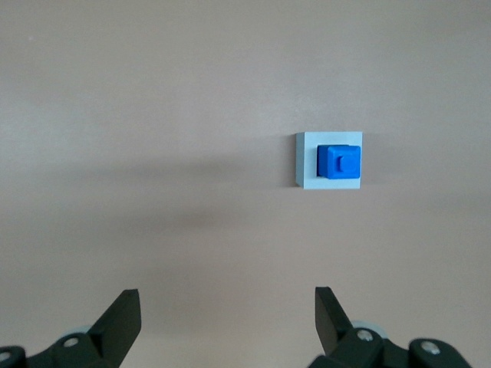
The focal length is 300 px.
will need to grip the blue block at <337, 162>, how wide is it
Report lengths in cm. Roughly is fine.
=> 6 centimeters
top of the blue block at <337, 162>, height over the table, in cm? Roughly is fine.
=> 14 centimeters
